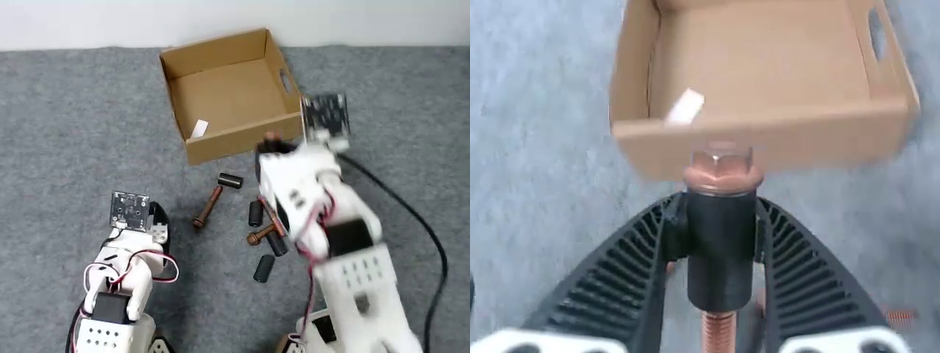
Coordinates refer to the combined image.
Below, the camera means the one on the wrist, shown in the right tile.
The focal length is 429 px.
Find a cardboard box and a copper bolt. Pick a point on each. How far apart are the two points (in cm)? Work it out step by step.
Cardboard box: pixel (755, 135), depth ≈ 26.5 cm
Copper bolt: pixel (720, 172), depth ≈ 11.5 cm
Gap in the image plane ≈ 1.6 cm
Depth gap = 26.5 - 11.5 = 15.0 cm
Straight-line distance = √(gap in the image plane² + depth gap²) = √(1.6² + 15.0²) = 15.1 cm
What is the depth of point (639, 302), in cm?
8.7
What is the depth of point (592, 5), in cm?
44.4
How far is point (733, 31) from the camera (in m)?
0.399
